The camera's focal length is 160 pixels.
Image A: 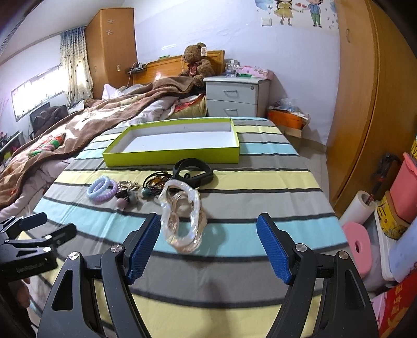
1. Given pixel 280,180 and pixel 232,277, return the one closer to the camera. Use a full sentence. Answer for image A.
Out of pixel 280,180 and pixel 232,277, closest to the camera is pixel 232,277.
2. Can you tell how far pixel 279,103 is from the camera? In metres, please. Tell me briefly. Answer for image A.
The range from the camera to pixel 279,103 is 1.184 m.
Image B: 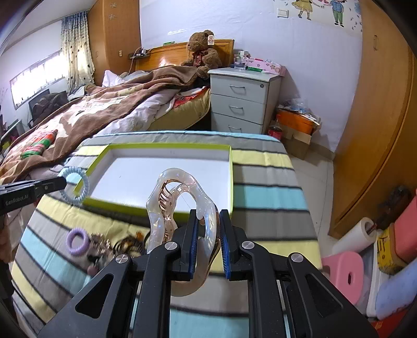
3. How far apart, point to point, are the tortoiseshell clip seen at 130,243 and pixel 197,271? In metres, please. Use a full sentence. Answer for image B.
The Euclidean distance from the tortoiseshell clip seen at 130,243 to pixel 197,271 measures 0.146 m.
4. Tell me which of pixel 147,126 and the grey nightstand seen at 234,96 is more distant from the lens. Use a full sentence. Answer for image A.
Of pixel 147,126 and the grey nightstand seen at 234,96, the one farther from the camera is the grey nightstand seen at 234,96.
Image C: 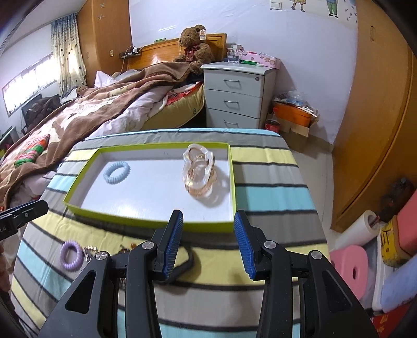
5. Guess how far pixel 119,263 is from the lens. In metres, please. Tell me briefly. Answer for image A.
The scene depth at pixel 119,263 is 0.064 m.
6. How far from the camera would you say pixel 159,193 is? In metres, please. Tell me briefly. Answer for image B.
The range from the camera to pixel 159,193 is 0.114 m.
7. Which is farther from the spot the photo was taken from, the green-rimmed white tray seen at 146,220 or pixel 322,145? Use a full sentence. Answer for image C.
Of the pair the green-rimmed white tray seen at 146,220 and pixel 322,145, the one farther out is pixel 322,145.
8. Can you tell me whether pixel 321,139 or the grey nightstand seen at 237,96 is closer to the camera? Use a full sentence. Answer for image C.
In the depth comparison of pixel 321,139 and the grey nightstand seen at 237,96, the closer one is the grey nightstand seen at 237,96.
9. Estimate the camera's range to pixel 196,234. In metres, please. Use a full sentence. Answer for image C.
Relative to the camera, pixel 196,234 sits at a depth of 0.194 m.
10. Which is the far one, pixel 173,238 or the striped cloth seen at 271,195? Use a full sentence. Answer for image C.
Measured from the camera, the farther of pixel 173,238 and the striped cloth seen at 271,195 is the striped cloth seen at 271,195.
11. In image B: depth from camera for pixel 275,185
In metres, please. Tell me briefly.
The distance from the camera to pixel 275,185 is 0.267 m.
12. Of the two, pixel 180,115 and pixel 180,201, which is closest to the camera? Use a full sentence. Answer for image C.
Comparing pixel 180,115 with pixel 180,201, the nearer to the camera is pixel 180,201.
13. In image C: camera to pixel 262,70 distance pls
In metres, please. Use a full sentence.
The estimated depth of pixel 262,70 from the camera is 0.720 m.
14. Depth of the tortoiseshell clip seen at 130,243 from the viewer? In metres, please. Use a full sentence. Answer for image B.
The distance from the camera to the tortoiseshell clip seen at 130,243 comes out to 0.188 m.
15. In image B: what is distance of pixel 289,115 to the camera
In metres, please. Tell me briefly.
Pixel 289,115 appears at a camera distance of 0.977 m.
